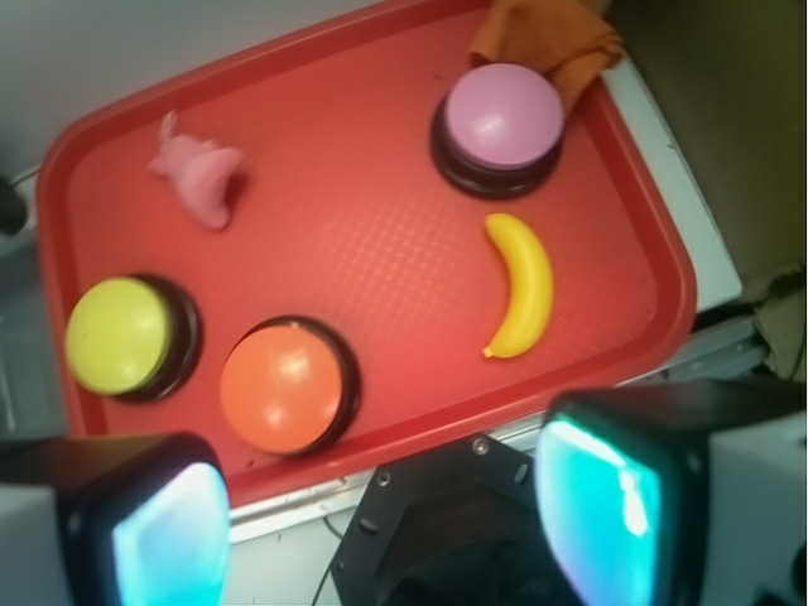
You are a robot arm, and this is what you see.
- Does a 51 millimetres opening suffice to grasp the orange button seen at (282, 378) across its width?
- nope
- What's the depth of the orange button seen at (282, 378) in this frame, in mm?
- about 237 millimetres
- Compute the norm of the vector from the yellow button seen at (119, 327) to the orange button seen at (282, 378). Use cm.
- about 11.1 centimetres
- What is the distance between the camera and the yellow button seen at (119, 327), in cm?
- about 25.2 centimetres
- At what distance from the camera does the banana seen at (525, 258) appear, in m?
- about 0.248 metres
